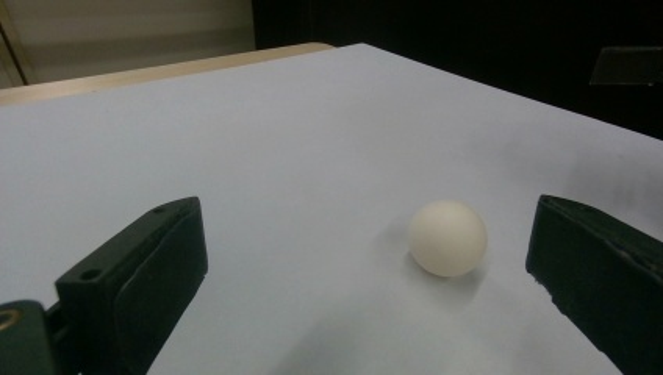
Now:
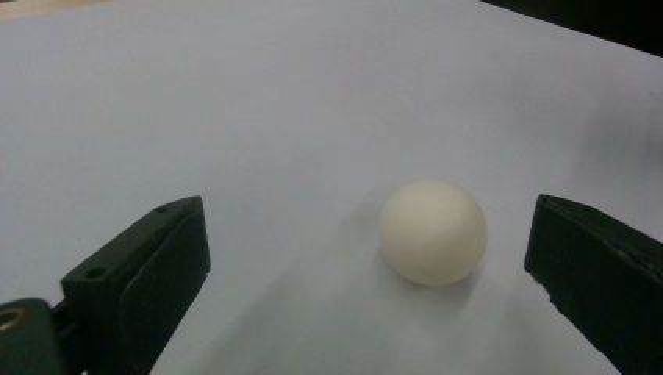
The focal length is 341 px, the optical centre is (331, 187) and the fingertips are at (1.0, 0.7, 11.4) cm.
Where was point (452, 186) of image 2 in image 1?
[462, 205]
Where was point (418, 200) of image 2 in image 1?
[438, 211]
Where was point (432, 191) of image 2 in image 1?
[448, 206]
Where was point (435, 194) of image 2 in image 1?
[450, 208]
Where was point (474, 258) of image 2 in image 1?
[478, 256]
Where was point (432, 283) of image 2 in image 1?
[448, 274]
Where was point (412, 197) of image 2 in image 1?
[432, 209]
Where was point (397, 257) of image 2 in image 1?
[423, 252]
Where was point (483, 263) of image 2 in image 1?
[487, 270]
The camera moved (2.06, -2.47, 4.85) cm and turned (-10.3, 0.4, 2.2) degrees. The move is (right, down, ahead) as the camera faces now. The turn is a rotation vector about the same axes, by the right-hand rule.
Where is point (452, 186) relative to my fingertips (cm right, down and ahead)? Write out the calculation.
Match in image 1: (462, 205)
Lens distortion: small
Corrected for the turn = (462, 205) rotated by (10.3, -0.4, -2.2) degrees = (460, 138)
Parallax in y = 138 - 186 = -48 px
Pixels from centre = 138 - 187 = -49 px
Depth = (focal length * move down - pixels from centre * move ahead) / parallax = (341 * (-2.47) - (-49) * 4.85) / (-48) = (-842.27 - (-237.65)) / (-48) = -604.62 / (-48) = 12.6 cm
Right of the camera = (x - centre x) * depth / focal length = (452 - 331) * 12.6 / 341 = 4.5 cm
Down from the camera = (y - centre y) * depth / focal length = (186 - 187) * 12.6 / 341 = 0.0 cm
From the fingertips = (right, down, depth) - fingertips = (4.5, 0.0, 12.6) - (1.0, 0.7, 11.4) = (3.5, -0.7, 1.2) cm
Between the fingers? maybe
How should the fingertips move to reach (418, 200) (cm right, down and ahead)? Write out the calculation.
Match in image 1: (438, 211)
Lens distortion: small
Corrected for the turn = (438, 211) rotated by (10.3, -0.4, -2.2) degrees = (436, 145)
Parallax in y = 145 - 200 = -55 px
Pixels from centre = 145 - 187 = -42 px
Depth = (focal length * move down - pixels from centre * move ahead) / parallax = (341 * (-2.47) - (-42) * 4.85) / (-55) = (-842.27 - (-203.7)) / (-55) = -638.57 / (-55) = 11.6 cm
Right of the camera = (x - centre x) * depth / focal length = (418 - 331) * 11.6 / 341 = 3.0 cm
Down from the camera = (y - centre y) * depth / focal length = (200 - 187) * 11.6 / 341 = 0.4 cm
From the fingertips = (right, down, depth) - fingertips = (3.0, 0.4, 11.6) - (1.0, 0.7, 11.4) = (2.0, -0.3, 0.2) cm
Between the fingers? yes
